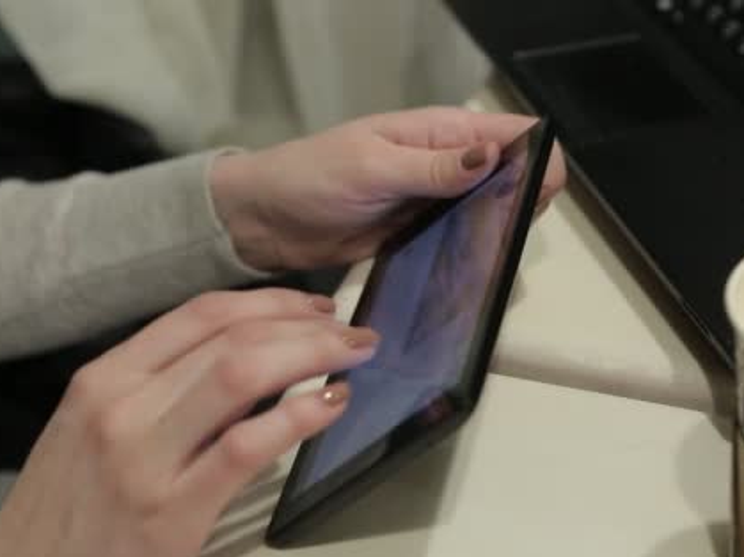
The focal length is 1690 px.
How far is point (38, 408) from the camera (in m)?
0.906
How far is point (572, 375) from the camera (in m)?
0.699
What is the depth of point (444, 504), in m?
0.642
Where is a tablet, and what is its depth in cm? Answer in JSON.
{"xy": [419, 337], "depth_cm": 63.3}
